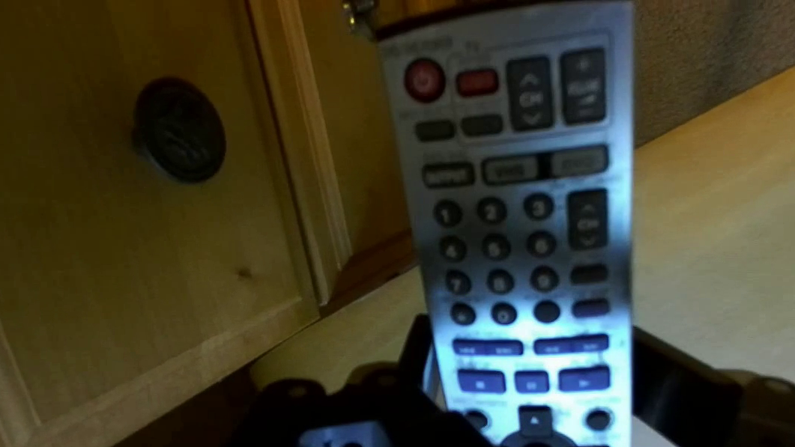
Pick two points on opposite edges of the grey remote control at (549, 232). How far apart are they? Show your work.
Real size ~ 4.9 cm
Edges: (413, 232), (631, 232)
Size in the image = 631 - 413 = 218 px
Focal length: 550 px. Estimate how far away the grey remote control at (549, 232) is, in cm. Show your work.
Distance = focal length * real size / size in the image = 550 * 4.9 / 218 = 12.4 cm
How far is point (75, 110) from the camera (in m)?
0.16
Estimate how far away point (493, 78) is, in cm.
11.0
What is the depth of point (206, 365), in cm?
20.8
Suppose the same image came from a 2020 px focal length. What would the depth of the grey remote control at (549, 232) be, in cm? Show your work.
Distance = focal length * real size / size in the image = 2020 * 4.9 / 218 = 45.4 cm
